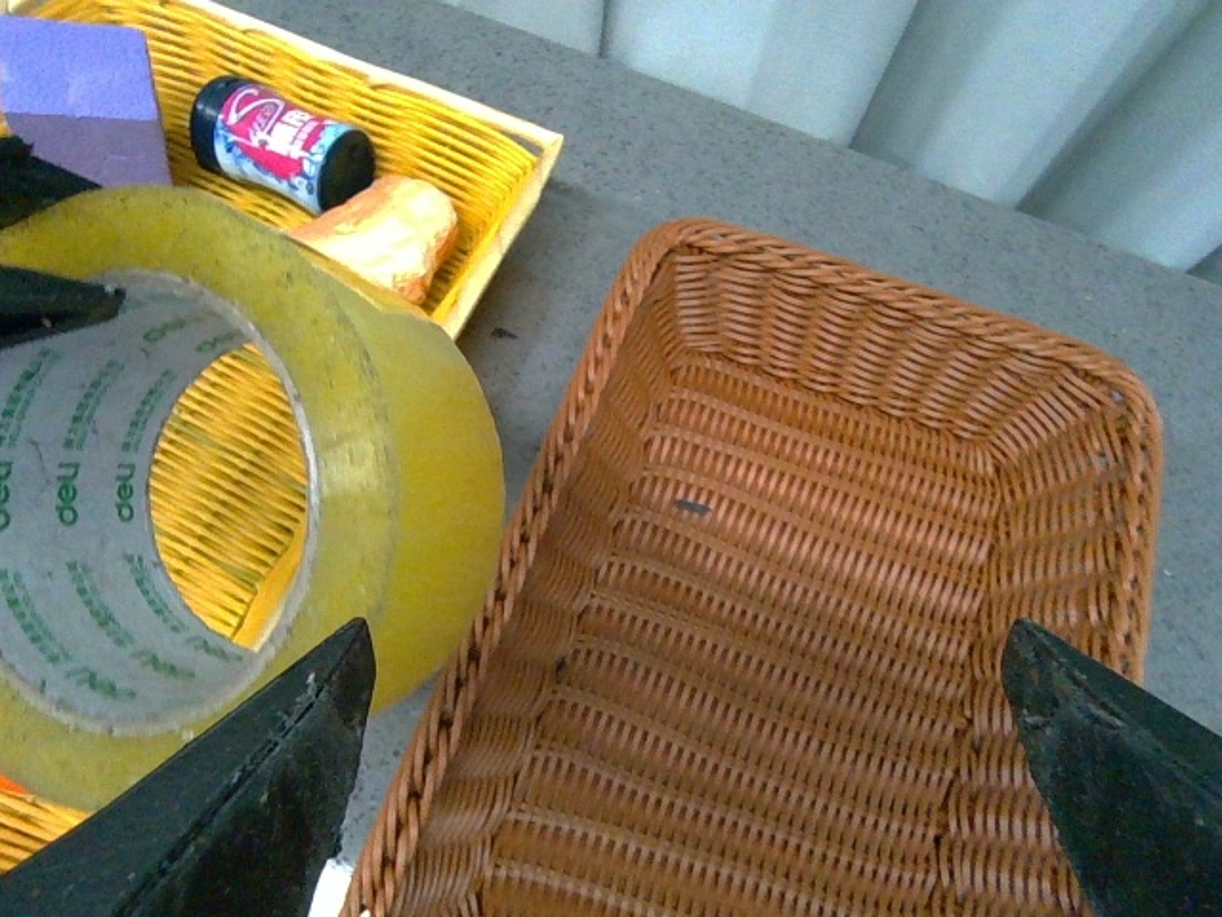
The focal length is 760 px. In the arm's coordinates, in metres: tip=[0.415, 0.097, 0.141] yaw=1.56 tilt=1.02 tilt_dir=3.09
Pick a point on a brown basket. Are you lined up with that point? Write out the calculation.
Brown basket: at (800, 574)
Spot straight below the gripper: (587, 794)
Error right in the picture ≈ 0.092 m
Error up in the picture ≈ 0.093 m
Picture right, in the arm's axes = (cos(yaw), sin(yaw)) = (cos(1.56), sin(1.56)) = (0.011, 1.000)
Picture up, in the arm's axes = (-sin(yaw), cos(yaw)) = (-1.000, 0.011)
Move = error right × picture right + error up × picture up = 0.092 × (0.011, 1.000) + 0.093 × (-1.000, 0.011) = (-0.092, 0.093) m
New position = tip + move = (0.415, 0.097) + (-0.092, 0.093) = (0.323, 0.190) m
Length of the move = √((-0.092)² + 0.093²) = 0.131 m
Lined up (within 0.02 m)? 0.131 ≥ 0.02, so no
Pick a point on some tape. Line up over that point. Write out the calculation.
Tape: at (382, 419)
Spot straight below the gripper: (587, 794)
Error right in the picture ≈ -0.044 m
Error up in the picture ≈ 0.036 m
Picture right, in the arm's axes = (cos(yaw), sin(yaw)) = (cos(1.56), sin(1.56)) = (0.011, 1.000)
Picture up, in the arm's axes = (-sin(yaw), cos(yaw)) = (-1.000, 0.011)
Move = error right × picture right + error up × picture up = -0.044 × (0.011, 1.000) + 0.036 × (-1.000, 0.011) = (-0.036, -0.044) m
New position = tip + move = (0.415, 0.097) + (-0.036, -0.044) = (0.379, 0.053) m
Length of the move = √((-0.036)² + (-0.044)²) = 0.057 m
Lined up before moving (within 0.02 m)? 0.057 ≥ 0.02, so no
